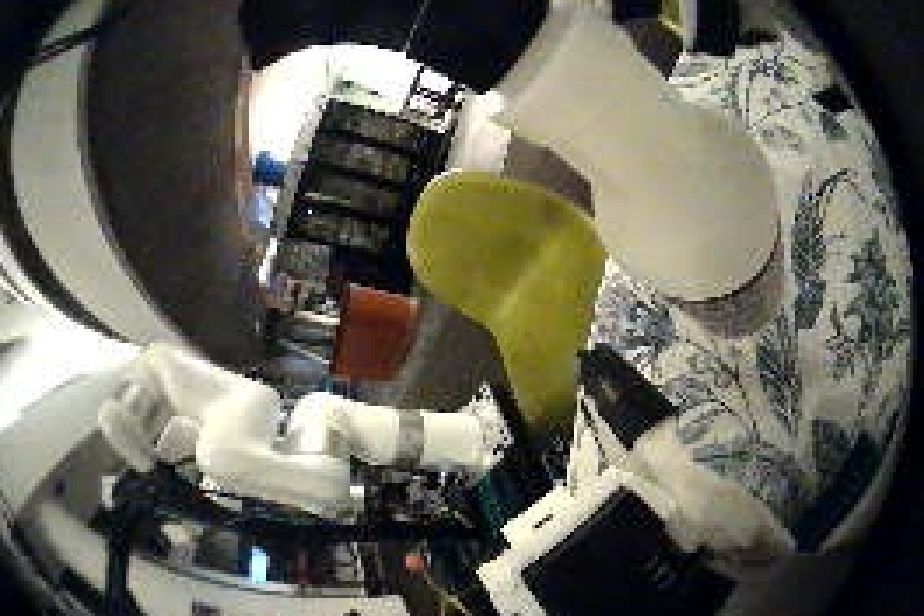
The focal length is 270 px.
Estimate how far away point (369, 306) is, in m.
2.785
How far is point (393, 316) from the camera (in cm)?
288.4
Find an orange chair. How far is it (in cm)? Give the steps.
Location: (379, 334)
Edge pixels: (364, 378), (383, 293)
Size in the image = sqrt((383 - 364)^2 + (378 - 293)^2) = 87 px
Real size: about 98.8 cm
Distance = focal length * real size / size in the image = 270 * 98.8 / 87 = 306.6 cm
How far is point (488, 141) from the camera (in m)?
2.194
